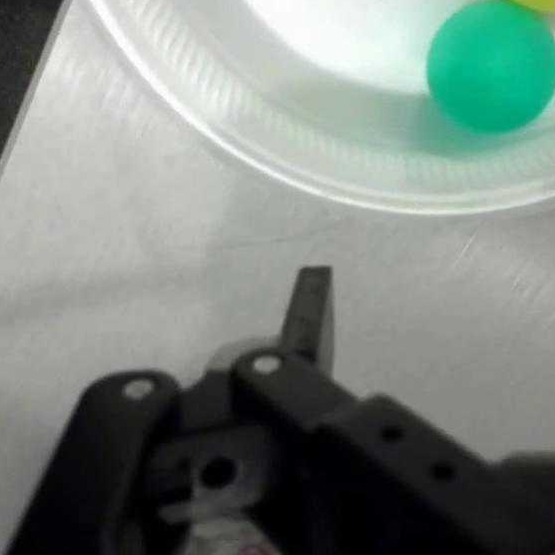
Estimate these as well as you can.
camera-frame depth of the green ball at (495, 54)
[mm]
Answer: Maybe 204 millimetres.
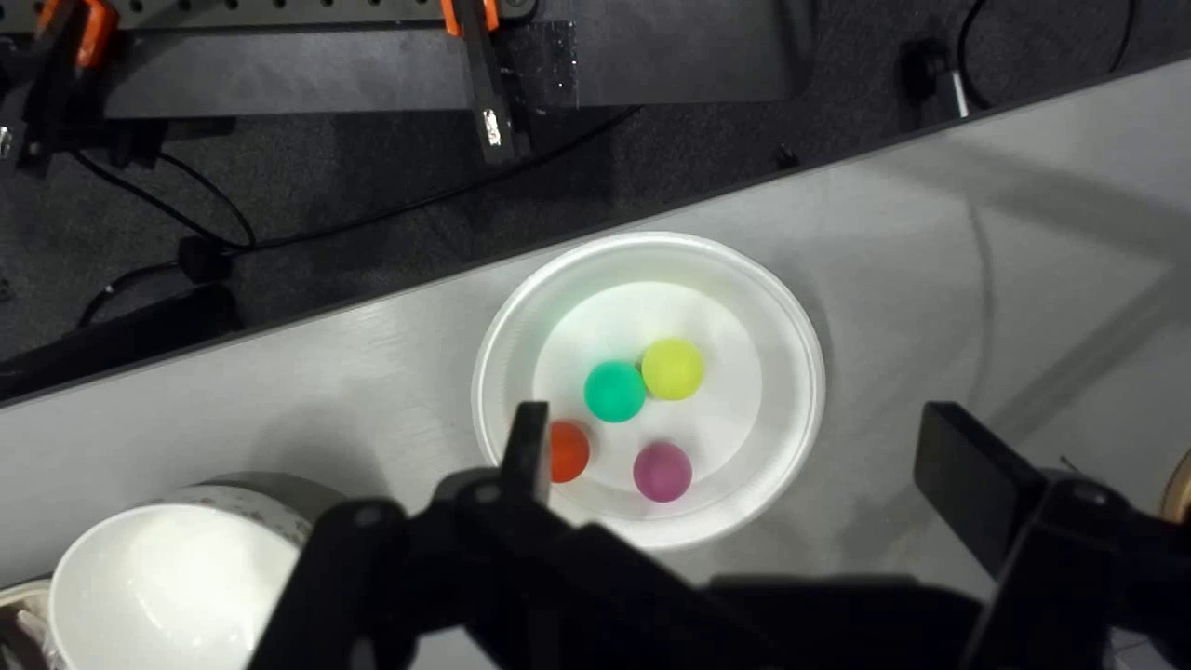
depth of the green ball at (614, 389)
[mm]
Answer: Maybe 429 millimetres.
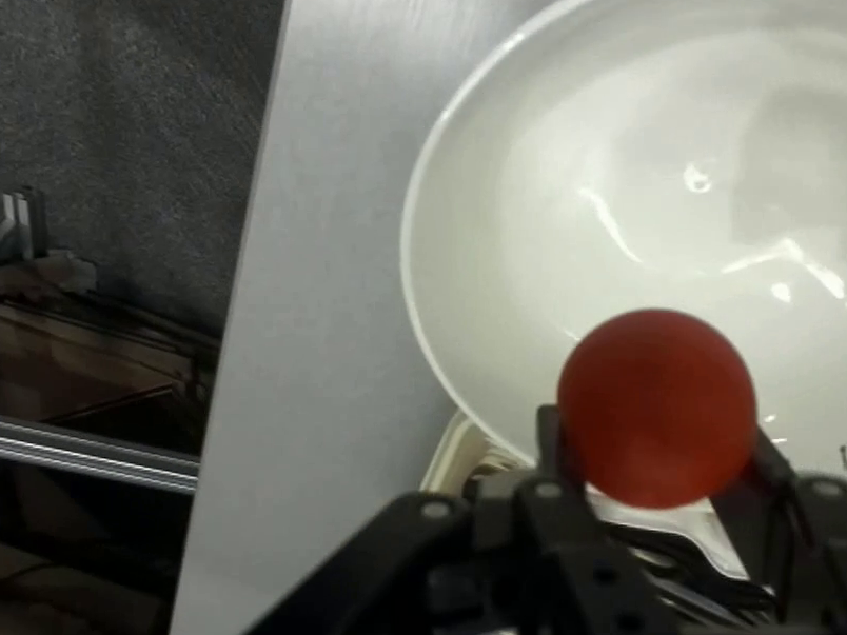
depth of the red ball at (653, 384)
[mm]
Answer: Maybe 146 millimetres.
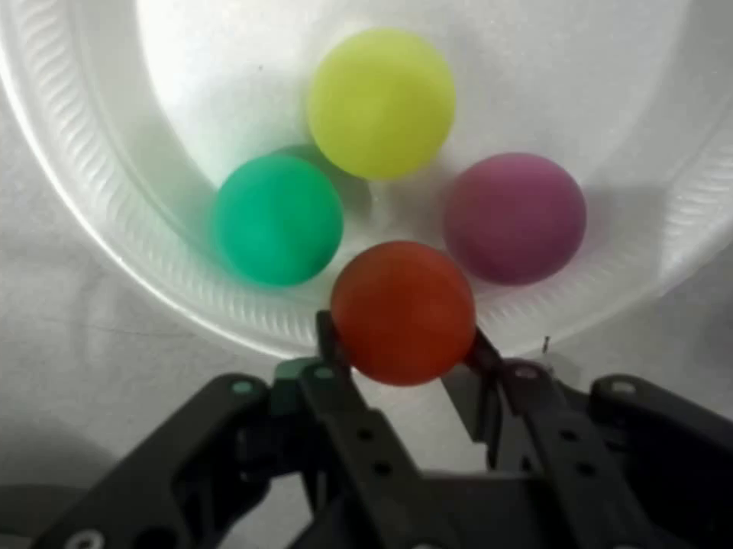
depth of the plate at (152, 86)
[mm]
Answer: Maybe 171 millimetres.
